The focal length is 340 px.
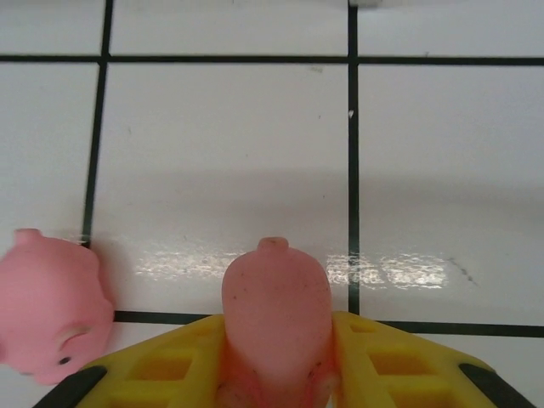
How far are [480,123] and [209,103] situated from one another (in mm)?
104

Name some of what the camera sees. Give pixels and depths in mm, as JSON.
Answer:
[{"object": "pink pig", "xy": [274, 289], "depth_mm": 81}]

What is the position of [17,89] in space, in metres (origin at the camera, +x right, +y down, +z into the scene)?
(-0.103, -0.048, 0.135)

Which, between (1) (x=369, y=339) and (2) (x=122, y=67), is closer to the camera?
(1) (x=369, y=339)

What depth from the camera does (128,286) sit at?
0.123 metres

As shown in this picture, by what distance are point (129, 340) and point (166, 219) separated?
4.5 centimetres

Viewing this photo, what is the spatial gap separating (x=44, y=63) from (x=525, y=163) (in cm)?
19.2

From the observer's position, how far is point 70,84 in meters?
0.134

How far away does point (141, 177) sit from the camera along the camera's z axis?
12.8 centimetres

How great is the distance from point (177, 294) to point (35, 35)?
0.399 feet

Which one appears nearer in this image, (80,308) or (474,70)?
(80,308)

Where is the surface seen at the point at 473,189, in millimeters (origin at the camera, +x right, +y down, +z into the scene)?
(74, -6, 123)

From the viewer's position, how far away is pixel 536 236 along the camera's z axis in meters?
0.120

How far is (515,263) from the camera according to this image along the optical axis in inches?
4.69

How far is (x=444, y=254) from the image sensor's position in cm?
12.0

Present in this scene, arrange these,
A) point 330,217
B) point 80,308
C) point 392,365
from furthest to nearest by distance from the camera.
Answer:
point 330,217, point 80,308, point 392,365

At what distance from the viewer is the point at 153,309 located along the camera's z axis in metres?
0.122

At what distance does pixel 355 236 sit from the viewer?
12.2cm
